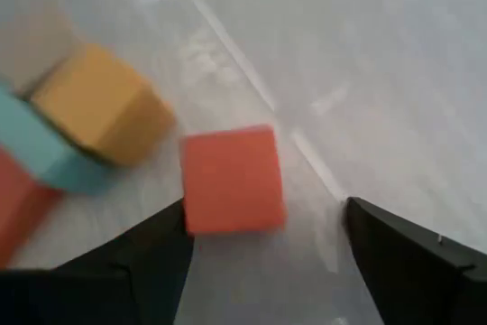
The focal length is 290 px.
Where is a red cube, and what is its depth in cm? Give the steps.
Position in the image: (231, 179)
Edges: (224, 131), (237, 231)
Apparent span = √((237 - 224)² + (231 - 131)²) = 101 px
Real span ≈ 3.0 cm
Distance from the camera = focal length · real span / apparent span = 290 · 3.0 / 101 = 8.6 cm
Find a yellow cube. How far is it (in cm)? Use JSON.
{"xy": [101, 103], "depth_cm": 9.8}
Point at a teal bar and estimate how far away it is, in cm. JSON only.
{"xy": [11, 117], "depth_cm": 10.0}
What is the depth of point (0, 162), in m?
0.11
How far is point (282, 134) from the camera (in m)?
0.12
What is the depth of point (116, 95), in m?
0.10
